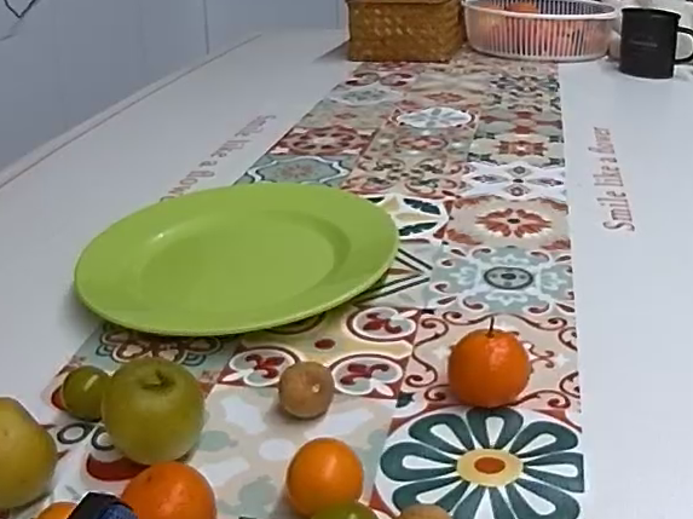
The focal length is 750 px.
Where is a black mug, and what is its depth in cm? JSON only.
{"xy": [651, 30], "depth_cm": 100.9}
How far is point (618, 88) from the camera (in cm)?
96.6
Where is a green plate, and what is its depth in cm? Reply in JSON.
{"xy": [260, 254], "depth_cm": 50.6}
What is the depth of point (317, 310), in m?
0.412
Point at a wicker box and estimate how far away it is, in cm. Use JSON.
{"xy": [394, 19], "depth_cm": 106.7}
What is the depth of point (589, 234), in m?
0.551
